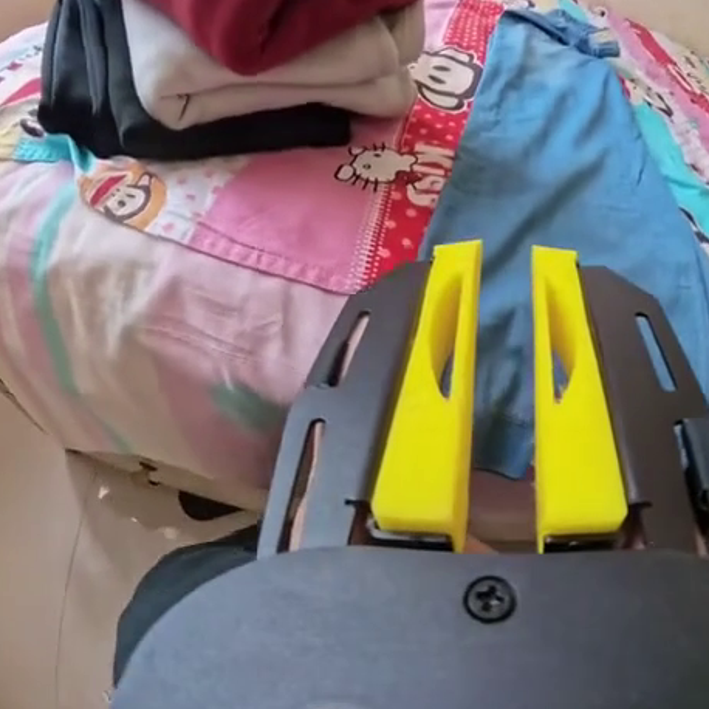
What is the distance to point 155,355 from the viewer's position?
321mm

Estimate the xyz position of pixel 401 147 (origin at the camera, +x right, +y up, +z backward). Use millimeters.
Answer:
(40, 211, -420)

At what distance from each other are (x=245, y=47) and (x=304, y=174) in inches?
5.16

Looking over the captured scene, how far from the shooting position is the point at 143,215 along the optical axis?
311mm

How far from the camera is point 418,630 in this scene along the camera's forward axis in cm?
5.2

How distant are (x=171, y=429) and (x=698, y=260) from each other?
0.54 metres

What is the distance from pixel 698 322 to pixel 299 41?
1.332 feet

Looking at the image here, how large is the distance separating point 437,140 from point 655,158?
36.9 cm

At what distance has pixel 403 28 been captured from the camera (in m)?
0.33

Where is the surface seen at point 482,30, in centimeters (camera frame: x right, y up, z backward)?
(20.8, 62.2, -66.5)

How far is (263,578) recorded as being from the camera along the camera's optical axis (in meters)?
0.06

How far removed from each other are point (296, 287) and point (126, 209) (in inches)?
5.84

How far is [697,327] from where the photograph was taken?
0.30m

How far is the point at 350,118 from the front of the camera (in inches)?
17.54

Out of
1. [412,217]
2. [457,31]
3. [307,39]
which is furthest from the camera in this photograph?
[457,31]

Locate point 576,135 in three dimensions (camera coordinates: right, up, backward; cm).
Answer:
(27.7, 28.2, -46.3)

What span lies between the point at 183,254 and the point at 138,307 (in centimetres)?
4.9

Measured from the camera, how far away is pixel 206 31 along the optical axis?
0.796ft

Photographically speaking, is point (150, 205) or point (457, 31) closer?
point (150, 205)

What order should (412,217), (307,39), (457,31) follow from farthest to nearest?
1. (457,31)
2. (412,217)
3. (307,39)

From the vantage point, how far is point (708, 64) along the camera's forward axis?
1.08 meters

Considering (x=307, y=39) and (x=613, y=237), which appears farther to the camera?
(x=613, y=237)
